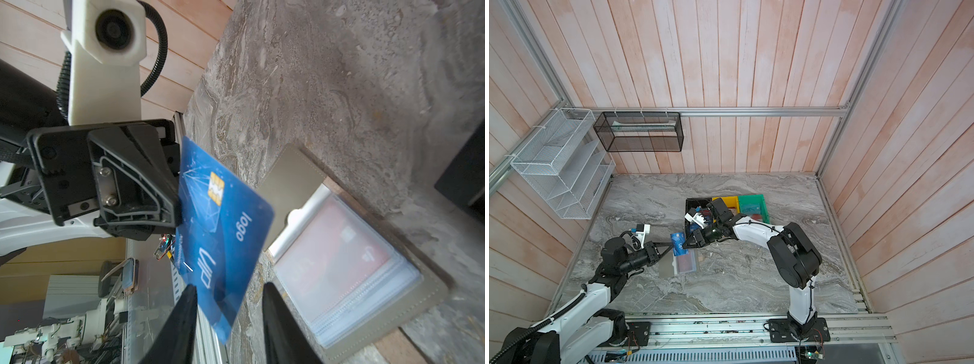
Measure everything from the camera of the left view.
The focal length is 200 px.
**Question:** Give me the range from the camera to the blue card near (224, 221). Measure in millimeters.
**Answer:** 80mm

**Question:** Which one's nearer, the red card near (338, 249) or pixel (272, 59)?
**Answer:** The red card near (338, 249)

**Question:** Guess how far the card holder near (360, 268) is from the lens. Measure in millimeters.
**Answer:** 154mm

